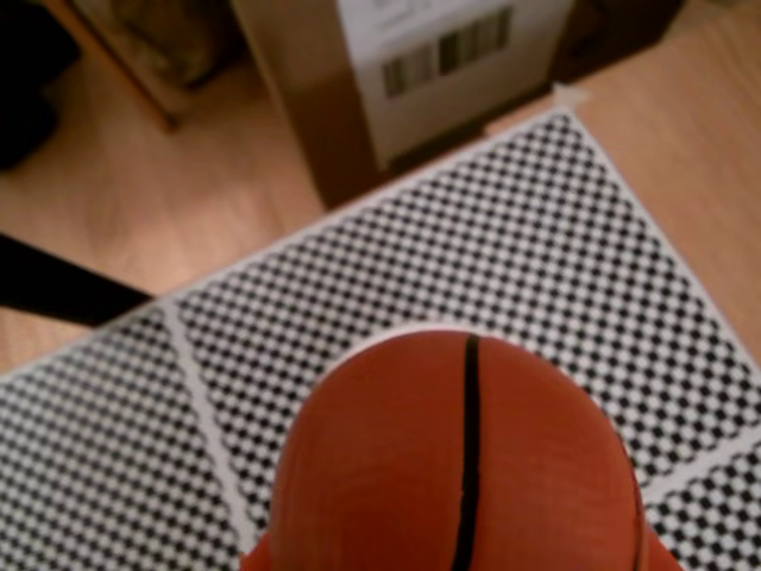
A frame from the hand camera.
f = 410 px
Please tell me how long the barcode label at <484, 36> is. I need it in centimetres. 12.0 cm
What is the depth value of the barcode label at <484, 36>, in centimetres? 35.4 cm
